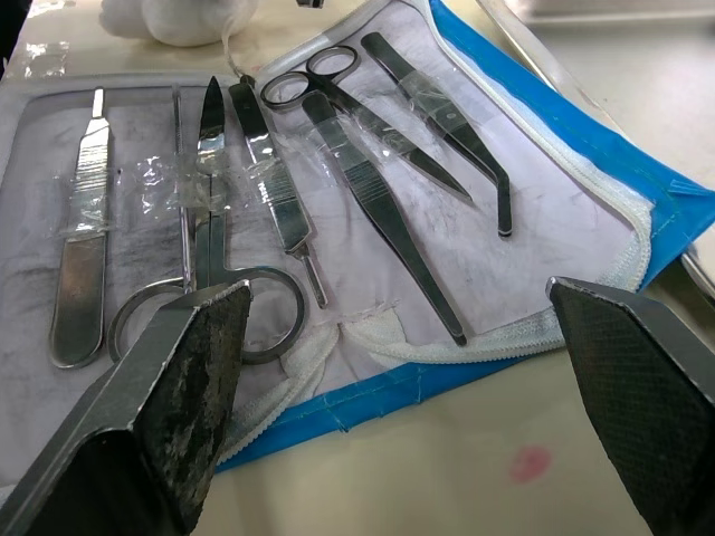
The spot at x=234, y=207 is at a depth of 12.8 cm.
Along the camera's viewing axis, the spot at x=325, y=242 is 11.9 cm out.
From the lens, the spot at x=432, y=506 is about 8.3 cm away.
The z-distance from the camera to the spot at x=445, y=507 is 8.2 cm.
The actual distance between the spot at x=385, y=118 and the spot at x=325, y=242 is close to 6.0 cm.
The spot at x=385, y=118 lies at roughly 15.4 cm from the camera.
